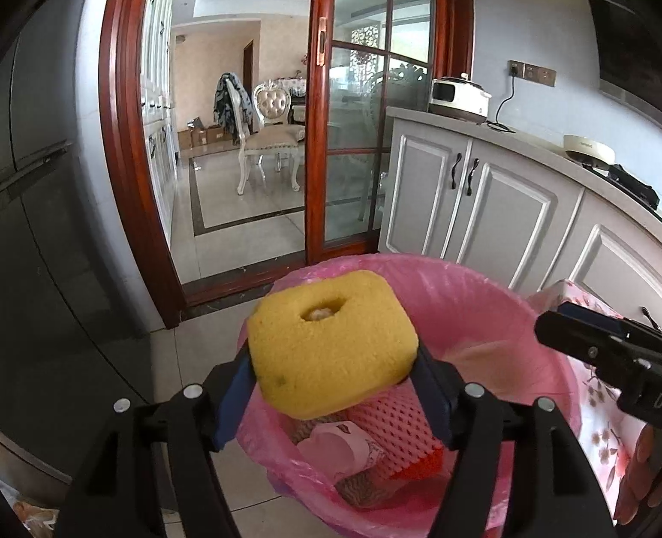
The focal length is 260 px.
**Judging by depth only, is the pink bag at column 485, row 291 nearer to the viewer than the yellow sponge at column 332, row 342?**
no

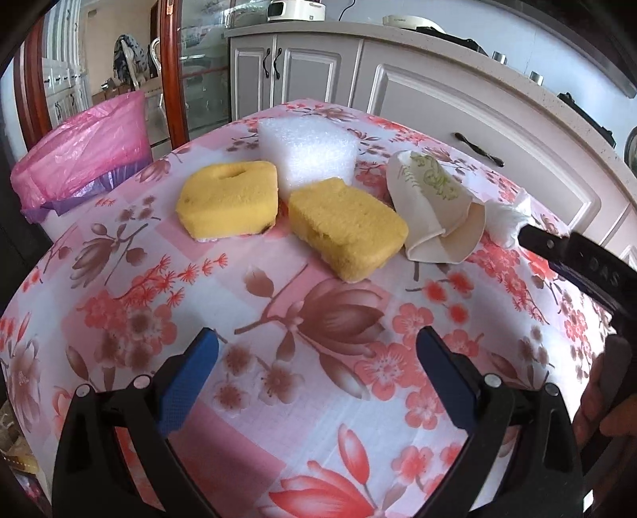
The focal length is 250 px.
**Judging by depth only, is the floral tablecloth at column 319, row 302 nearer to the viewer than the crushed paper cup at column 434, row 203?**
yes

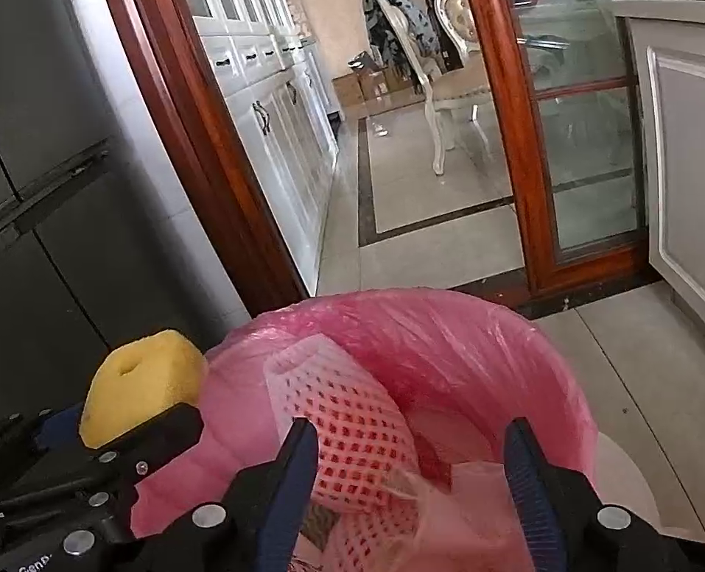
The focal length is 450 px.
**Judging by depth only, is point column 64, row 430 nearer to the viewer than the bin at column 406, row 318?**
yes

